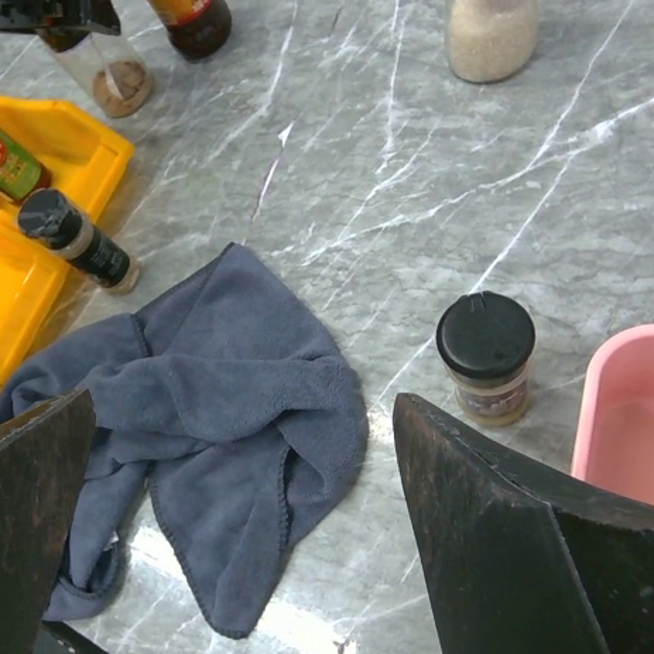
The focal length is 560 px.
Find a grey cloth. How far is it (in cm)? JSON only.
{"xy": [228, 399], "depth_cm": 36.9}
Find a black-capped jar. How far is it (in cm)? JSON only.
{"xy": [485, 332], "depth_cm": 24.3}
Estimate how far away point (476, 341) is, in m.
0.243
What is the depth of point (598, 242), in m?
0.339
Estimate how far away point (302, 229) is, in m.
0.429
